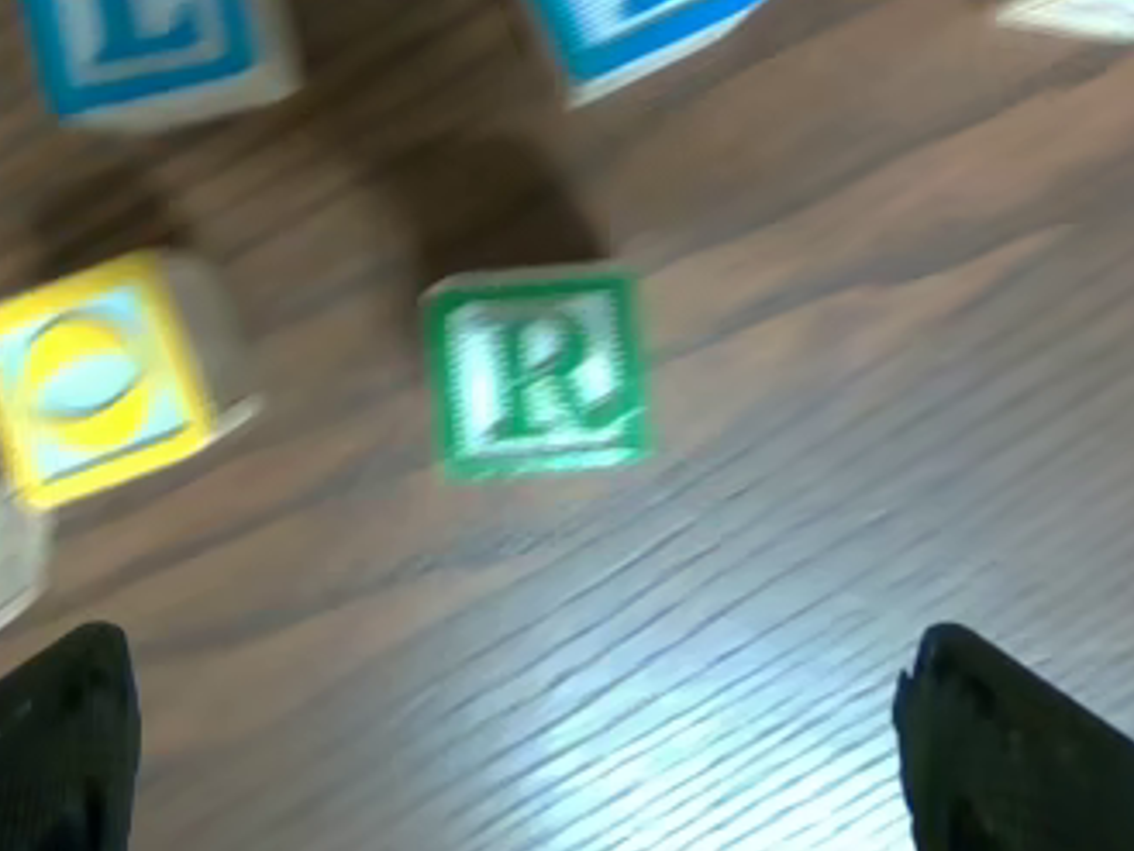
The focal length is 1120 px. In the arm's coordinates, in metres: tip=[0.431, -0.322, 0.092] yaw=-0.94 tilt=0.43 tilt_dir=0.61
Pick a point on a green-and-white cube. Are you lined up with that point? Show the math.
Green-and-white cube: at (535, 339)
Where the gripper would land: (496, 479)
Error right in the image: about 0.006 m
Error up in the image: about 0.025 m
Image right, in the arm's axes = (cos(yaw), sin(yaw)) = (cos(-0.94), sin(-0.94)) = (0.590, -0.808)
Image up, in the arm's axes = (-sin(yaw), cos(yaw)) = (0.808, 0.590)
Move = error right * image right + error up * image up = 0.006 * (0.590, -0.808) + 0.025 * (0.808, 0.590) = (0.024, 0.010) m
Target = tip + move = (0.431, -0.322) + (0.024, 0.010) = (0.455, -0.312) m
Distance to move = sqrt(0.024^2 + 0.010^2) = 0.026 m
Lined up (within 0.02 m)? 0.026 >= 0.02, so no
